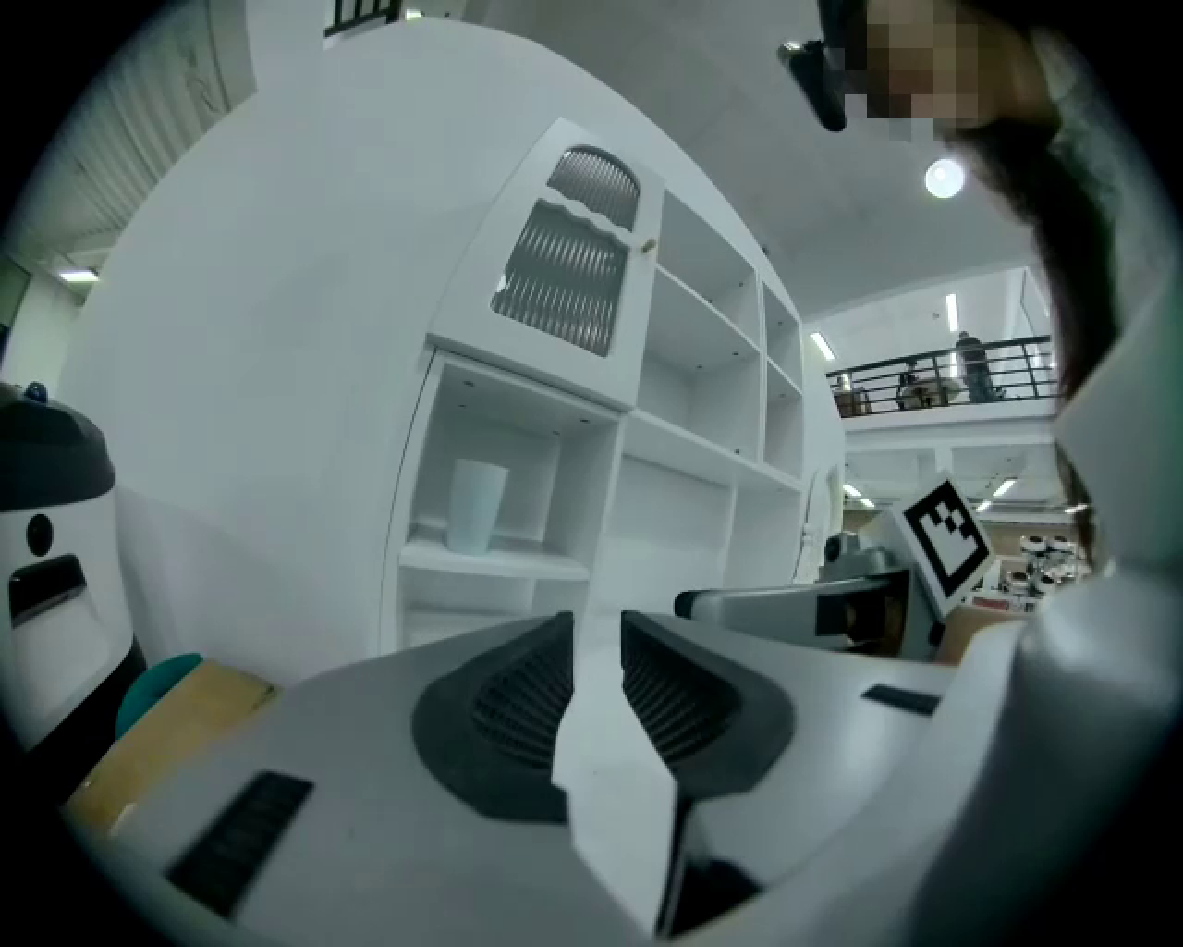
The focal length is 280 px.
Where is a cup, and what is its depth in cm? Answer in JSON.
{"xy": [475, 507], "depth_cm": 33.5}
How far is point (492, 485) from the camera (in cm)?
34.4
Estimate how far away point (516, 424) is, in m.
0.536
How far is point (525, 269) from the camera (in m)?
0.331
